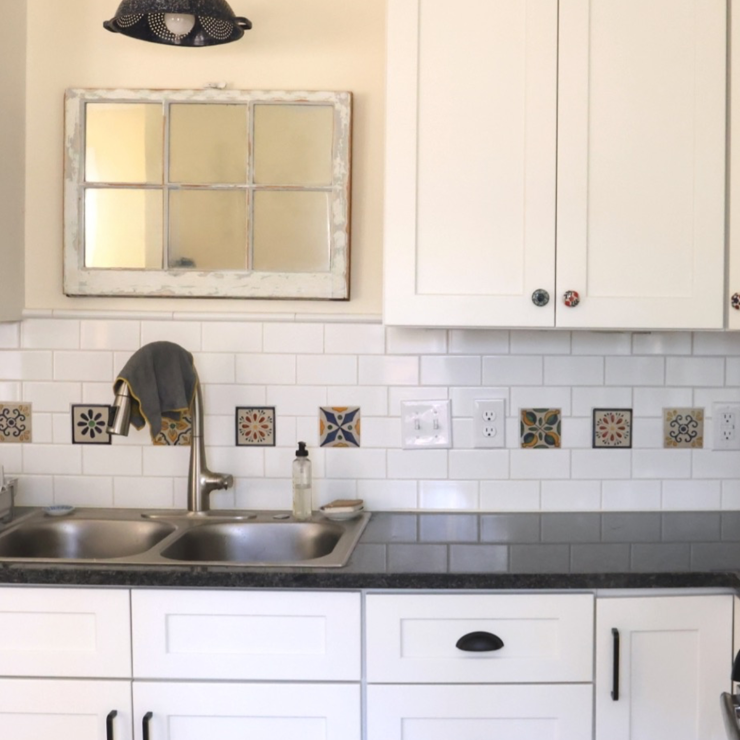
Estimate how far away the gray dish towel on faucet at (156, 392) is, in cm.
250.8
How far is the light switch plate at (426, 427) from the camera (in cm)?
267.4
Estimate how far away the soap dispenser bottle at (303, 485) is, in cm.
256.6
